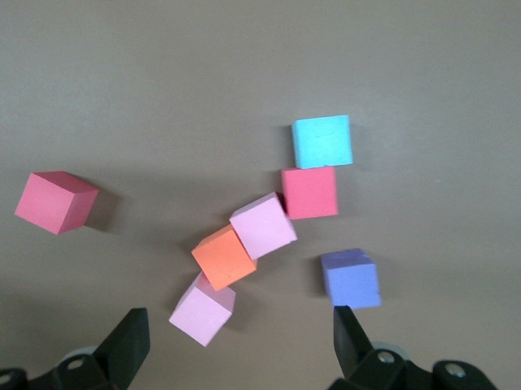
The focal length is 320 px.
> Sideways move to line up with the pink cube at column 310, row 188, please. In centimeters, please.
right: 7.1
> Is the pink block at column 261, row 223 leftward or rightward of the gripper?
right
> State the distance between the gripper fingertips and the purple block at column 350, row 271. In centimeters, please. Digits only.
26.2
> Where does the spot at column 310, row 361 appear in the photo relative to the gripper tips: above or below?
below
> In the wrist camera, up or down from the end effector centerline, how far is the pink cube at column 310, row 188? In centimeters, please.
up: 4.3
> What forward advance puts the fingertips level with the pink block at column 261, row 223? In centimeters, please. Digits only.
22.7
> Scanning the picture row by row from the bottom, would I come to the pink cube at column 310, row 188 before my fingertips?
no
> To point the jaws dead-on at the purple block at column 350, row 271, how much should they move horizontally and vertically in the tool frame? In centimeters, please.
right: 12.3, then down: 6.1
